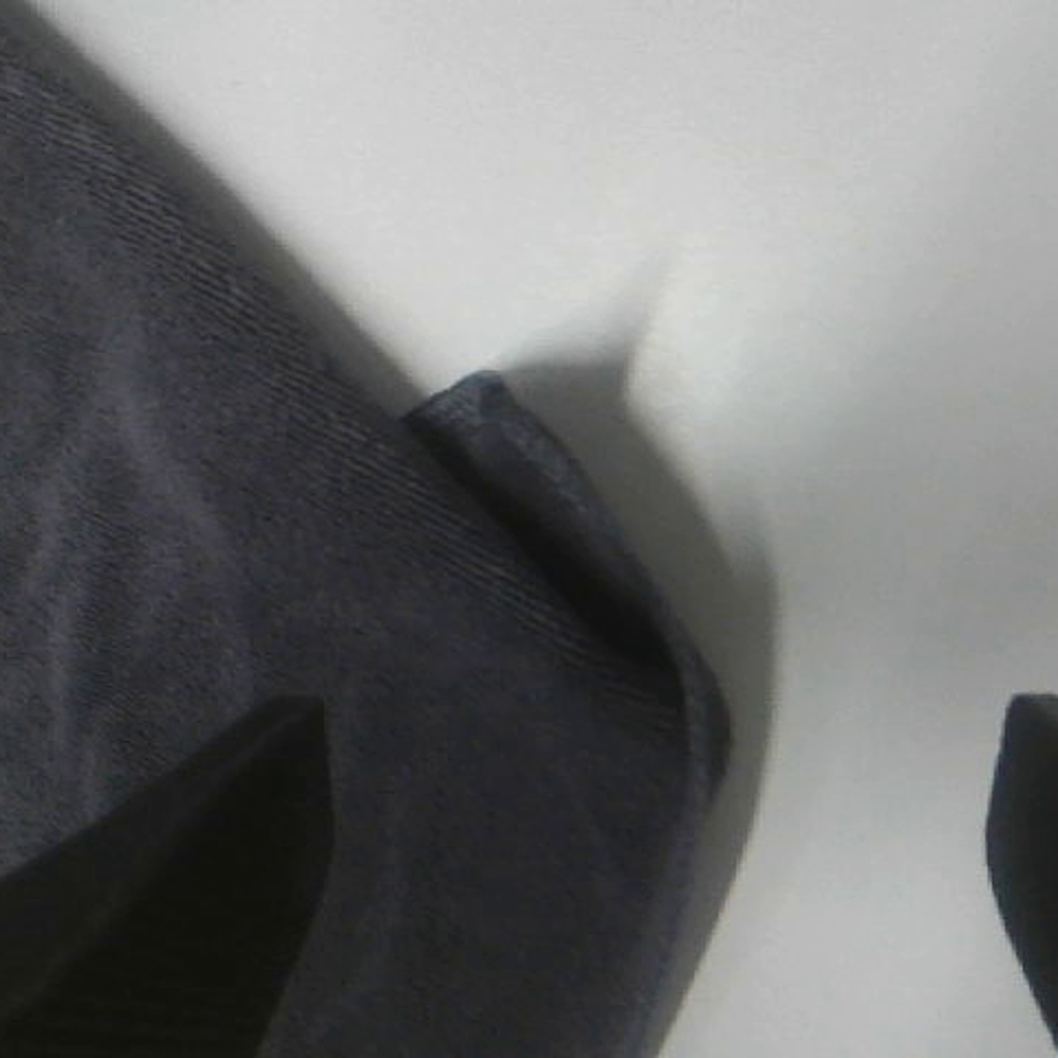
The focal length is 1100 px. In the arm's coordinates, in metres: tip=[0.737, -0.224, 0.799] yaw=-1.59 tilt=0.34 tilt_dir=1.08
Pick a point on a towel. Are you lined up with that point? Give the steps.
Towel: pixel (221, 574)
Where the gripper would land: (757, 623)
Gap right in the picture ≈ -0.095 m
Gap up in the picture ≈ -0.001 m
Picture right, in the arm's axes = (cos(yaw), sin(yaw)) = (cos(-1.59), sin(-1.59)) = (-0.019, -1.000)
Picture up, in the arm's axes = (-sin(yaw), cos(yaw)) = (1.000, -0.019)
Move = gap right * picture right + gap up * picture up = -0.095 * (-0.019, -1.000) + (-0.001) * (1.000, -0.019) = (0.001, 0.095) m
Target = tip + move = (0.737, -0.224) + (0.001, 0.095) = (0.738, -0.129) m
Distance to move = sqrt(0.001^2 + 0.095^2) = 0.095 m
Lined up (within 0.02 m)? 0.095 >= 0.02, so no
